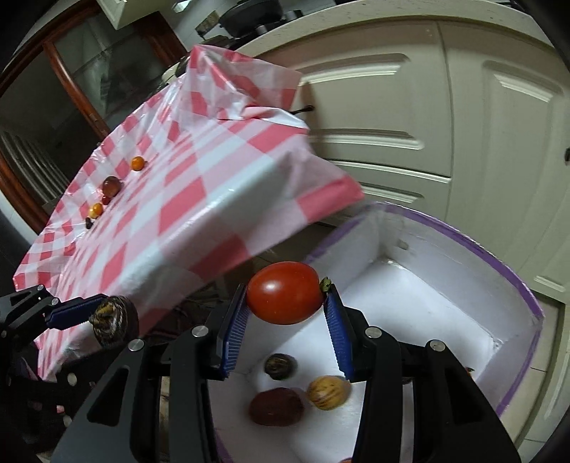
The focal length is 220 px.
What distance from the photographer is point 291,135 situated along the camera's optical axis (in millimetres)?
172

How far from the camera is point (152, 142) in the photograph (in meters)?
0.53

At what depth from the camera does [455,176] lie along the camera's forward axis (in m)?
0.35

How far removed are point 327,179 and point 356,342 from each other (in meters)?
0.13

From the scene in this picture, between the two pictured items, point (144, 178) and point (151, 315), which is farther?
point (144, 178)

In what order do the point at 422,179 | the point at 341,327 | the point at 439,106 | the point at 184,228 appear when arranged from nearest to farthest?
the point at 341,327 < the point at 184,228 < the point at 439,106 < the point at 422,179

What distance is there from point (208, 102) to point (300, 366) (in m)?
0.49

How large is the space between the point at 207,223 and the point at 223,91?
0.24m

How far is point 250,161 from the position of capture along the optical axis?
172mm

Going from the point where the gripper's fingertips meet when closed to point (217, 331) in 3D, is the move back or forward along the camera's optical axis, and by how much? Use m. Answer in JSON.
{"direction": "back", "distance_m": 0.049}

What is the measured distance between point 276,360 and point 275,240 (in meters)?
0.18

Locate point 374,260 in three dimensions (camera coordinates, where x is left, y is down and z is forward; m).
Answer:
(-0.136, 0.037, 0.316)

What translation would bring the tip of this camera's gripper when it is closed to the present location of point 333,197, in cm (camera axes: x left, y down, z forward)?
(-3.7, -6.8, 4.4)

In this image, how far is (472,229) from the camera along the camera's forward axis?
1.329 feet

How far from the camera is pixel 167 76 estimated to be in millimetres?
959

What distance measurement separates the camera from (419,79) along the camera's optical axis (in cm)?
24.7

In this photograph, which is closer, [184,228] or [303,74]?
[184,228]

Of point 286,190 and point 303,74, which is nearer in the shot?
point 286,190

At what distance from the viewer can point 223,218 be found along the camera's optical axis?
0.536ft

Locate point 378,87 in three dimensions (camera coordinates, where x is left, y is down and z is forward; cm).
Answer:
(-17.1, -27.6, 31.1)

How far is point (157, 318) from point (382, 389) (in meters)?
0.23

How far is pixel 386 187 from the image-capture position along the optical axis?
512 mm

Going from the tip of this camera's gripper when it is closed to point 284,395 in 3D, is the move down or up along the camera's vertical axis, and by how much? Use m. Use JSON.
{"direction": "down", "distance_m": 0.157}

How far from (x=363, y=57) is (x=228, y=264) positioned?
1.316 feet

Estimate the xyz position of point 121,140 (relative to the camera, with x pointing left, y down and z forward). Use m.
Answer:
(0.536, -0.310, 0.512)

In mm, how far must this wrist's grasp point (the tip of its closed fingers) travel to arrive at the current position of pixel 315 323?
200

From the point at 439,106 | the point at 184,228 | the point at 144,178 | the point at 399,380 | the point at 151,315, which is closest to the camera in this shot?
the point at 399,380
